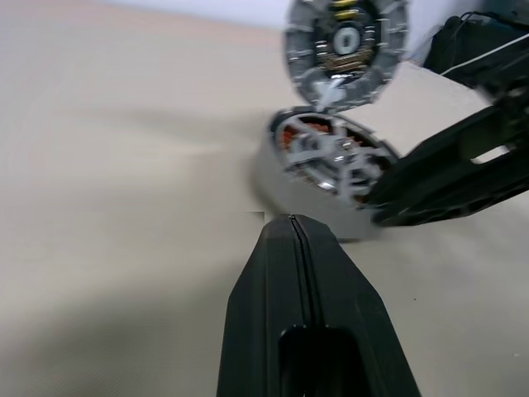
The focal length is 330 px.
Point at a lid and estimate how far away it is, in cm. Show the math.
Position in the image: (344, 45)
Edge pixels: (286, 55), (402, 55)
Apparent size = 402 - 286 = 116 px
Physical size ≈ 6.5 cm
Depth = focal length × physical size / apparent size = 330 × 6.5 / 116 = 18.5 cm
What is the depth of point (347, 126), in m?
0.206
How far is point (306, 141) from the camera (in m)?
0.188
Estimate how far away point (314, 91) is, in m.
0.198
